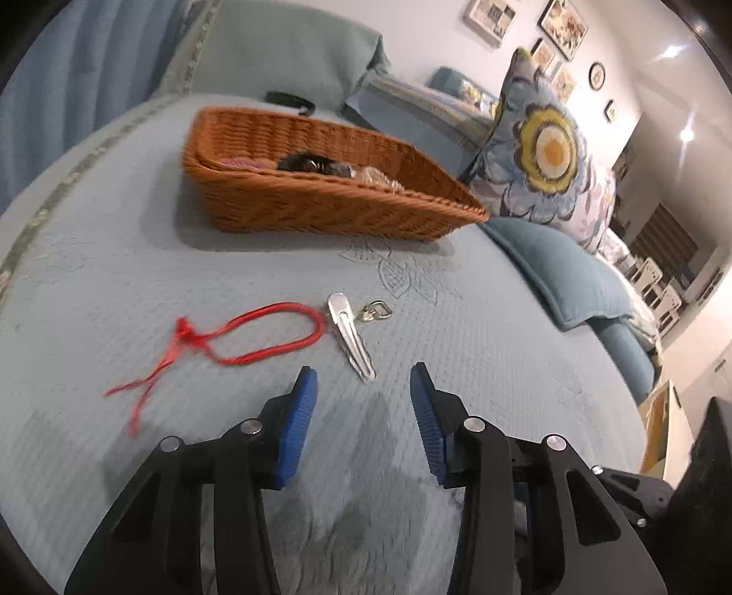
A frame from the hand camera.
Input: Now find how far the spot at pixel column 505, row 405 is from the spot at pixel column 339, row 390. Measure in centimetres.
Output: approx 12.7 centimetres
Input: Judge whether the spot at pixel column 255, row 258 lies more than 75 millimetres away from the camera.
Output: Yes
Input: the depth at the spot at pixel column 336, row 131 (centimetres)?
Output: Roughly 30.6 centimetres.
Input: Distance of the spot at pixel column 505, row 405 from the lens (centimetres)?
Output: Around 18.0 centimetres.
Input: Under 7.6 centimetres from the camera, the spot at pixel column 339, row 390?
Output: No
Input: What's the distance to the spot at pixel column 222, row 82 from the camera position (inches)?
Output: The spot at pixel column 222, row 82 sits about 26.7 inches away.
